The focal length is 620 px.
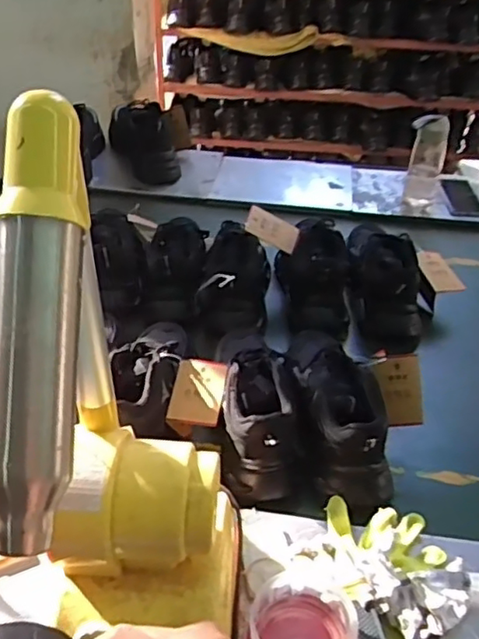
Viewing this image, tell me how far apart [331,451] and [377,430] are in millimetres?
75

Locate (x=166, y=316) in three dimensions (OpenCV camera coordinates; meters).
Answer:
(-0.120, -0.005, 1.026)

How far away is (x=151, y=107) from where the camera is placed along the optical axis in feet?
4.819

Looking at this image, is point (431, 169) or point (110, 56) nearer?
point (431, 169)

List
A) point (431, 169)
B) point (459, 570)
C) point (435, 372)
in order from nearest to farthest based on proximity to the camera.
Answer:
1. point (459, 570)
2. point (435, 372)
3. point (431, 169)

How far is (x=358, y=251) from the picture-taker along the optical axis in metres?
1.170

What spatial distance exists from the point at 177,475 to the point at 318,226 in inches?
27.63

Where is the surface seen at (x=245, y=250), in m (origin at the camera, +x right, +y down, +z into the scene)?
(0.010, -0.116, 1.048)

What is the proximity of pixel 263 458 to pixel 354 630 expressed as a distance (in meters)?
0.218

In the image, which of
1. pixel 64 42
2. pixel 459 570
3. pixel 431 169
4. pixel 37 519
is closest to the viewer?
pixel 37 519

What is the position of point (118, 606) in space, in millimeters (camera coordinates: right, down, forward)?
(-112, 267, 569)

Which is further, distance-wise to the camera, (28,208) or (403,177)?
(403,177)

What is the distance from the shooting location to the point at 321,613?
2.061ft

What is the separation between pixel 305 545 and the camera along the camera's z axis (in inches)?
27.61

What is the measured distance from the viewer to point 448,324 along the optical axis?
3.566ft

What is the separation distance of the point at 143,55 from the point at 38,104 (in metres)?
1.532

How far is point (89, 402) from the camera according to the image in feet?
1.825

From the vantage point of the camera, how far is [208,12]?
2.675 metres

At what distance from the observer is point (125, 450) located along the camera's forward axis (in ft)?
1.833

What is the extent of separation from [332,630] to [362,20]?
101.33 inches

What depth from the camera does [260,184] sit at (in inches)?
58.16

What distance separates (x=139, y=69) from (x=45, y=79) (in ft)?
0.860

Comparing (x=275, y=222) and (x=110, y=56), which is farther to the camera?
(x=110, y=56)
